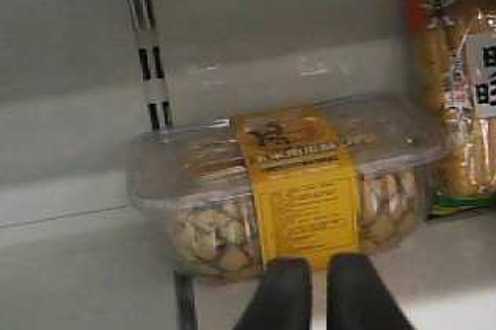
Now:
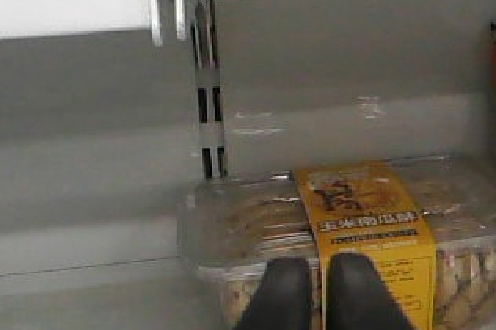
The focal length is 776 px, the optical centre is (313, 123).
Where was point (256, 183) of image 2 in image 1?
[198, 129]
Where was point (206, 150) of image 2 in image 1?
[151, 105]
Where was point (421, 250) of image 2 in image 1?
[341, 172]
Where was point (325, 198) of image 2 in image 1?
[259, 137]
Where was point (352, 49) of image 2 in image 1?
[277, 4]
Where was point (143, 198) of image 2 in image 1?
[96, 154]
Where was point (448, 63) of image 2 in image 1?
[365, 12]
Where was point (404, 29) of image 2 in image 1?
out of view
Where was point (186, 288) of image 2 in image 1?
[142, 233]
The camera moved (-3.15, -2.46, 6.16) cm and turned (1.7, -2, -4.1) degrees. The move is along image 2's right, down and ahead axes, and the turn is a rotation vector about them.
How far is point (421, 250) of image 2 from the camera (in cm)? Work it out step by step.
Match in image 1: (341, 172)
Lens distortion: small
Without the rotation = (341, 172) rotated by (-1.7, 2, 4.1) degrees = (364, 198)
Parallax in x = 364 - 421 = -57 px
Pixels from centre = 364 - 313 = 51 px
Depth = (focal length × move right - pixels from centre × move ahead) / parallax = (776 × (-3.15) - 51 × 6.16) / (-57) = (-2444.4 - 314.16) / (-57) = -2758.56 / (-57) = 48.4 cm
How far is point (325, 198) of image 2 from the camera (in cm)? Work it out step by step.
Match in image 1: (259, 137)
Lens distortion: small
Without the rotation = (259, 137) rotated by (-1.7, 2, 4.1) degrees = (284, 157)
Parallax in x = 284 - 325 = -41 px
Pixels from centre = 284 - 313 = -29 px
Depth = (focal length × move right - pixels from centre × move ahead) / parallax = (776 × (-3.15) - (-29) × 6.16) / (-41) = (-2444.4 - (-178.64)) / (-41) = -2265.76 / (-41) = 55.3 cm
